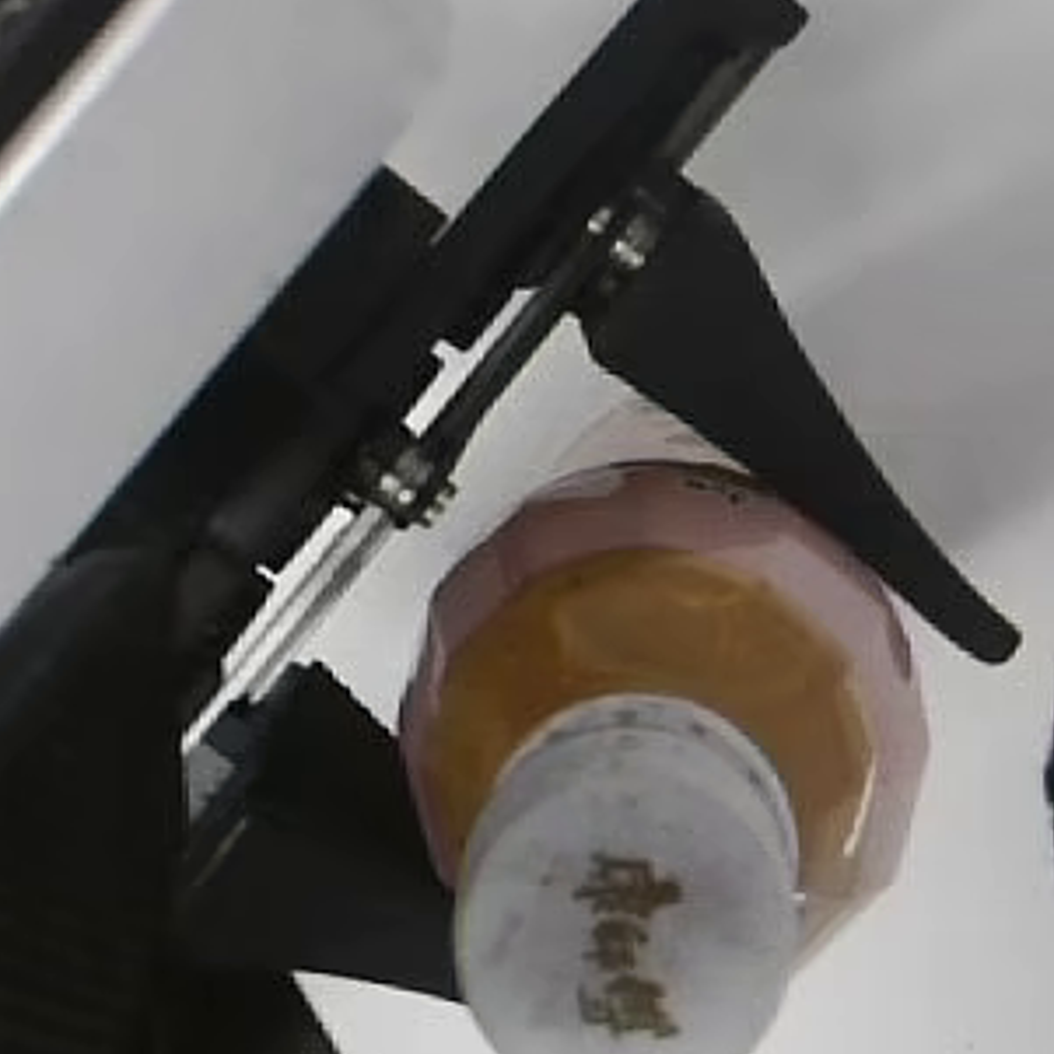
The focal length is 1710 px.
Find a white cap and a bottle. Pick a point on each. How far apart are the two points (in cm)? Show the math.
White cap: at (632, 856), depth ≈ 15.2 cm
Bottle: at (663, 716), depth ≈ 16.8 cm
Difference in the image plane ≈ 0.9 cm
Depth difference = 16.8 − 15.2 = 1.6 cm
Total distance = √(difference in the image plane² + depth difference²) = √(0.9² + 1.6²) = 1.8 cm
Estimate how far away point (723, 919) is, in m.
0.153
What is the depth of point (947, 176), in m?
0.363
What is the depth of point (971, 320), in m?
0.363
